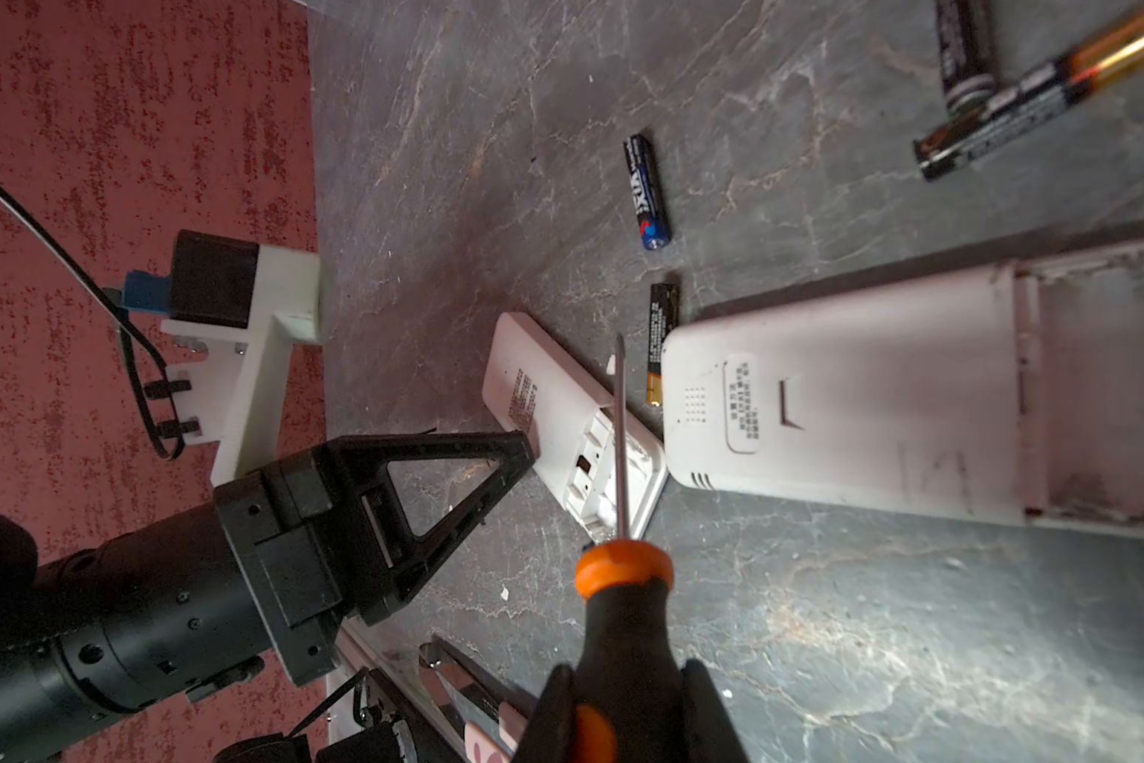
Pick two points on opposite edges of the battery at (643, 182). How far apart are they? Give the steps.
Real size ≈ 4.3 cm
Edge pixels: (633, 135), (658, 248)
Size in pixels = √((658 - 633)² + (248 - 135)²) = 116 px
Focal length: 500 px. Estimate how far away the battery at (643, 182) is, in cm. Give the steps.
Distance = focal length · real size / size in pixels = 500 · 4.3 / 116 = 18.5 cm
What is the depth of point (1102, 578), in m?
0.109
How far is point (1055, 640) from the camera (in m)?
0.115
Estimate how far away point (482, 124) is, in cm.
29.8
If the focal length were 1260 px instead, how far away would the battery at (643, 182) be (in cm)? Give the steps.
Distance = focal length · real size / size in pixels = 1260 · 4.3 / 116 = 46.7 cm
